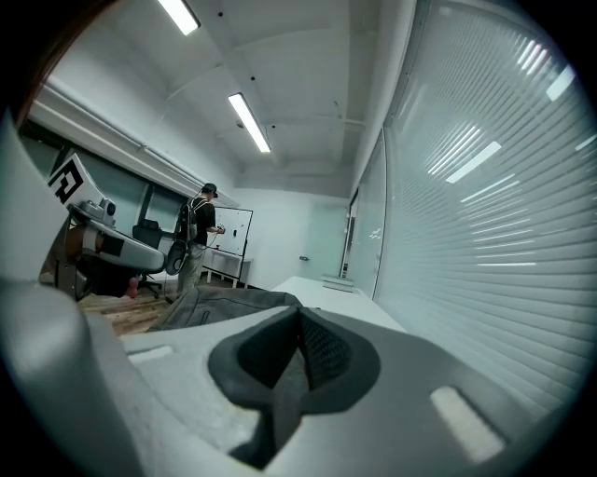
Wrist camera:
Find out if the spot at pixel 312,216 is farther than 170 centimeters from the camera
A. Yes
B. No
A
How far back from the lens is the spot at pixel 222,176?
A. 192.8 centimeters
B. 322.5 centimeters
B
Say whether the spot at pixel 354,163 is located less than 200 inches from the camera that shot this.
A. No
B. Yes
B
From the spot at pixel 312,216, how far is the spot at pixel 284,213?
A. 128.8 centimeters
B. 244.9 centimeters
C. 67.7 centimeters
C
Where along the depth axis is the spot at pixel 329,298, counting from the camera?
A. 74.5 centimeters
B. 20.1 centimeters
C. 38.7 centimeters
A
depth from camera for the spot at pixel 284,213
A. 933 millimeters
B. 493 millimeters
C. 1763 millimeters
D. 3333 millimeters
D
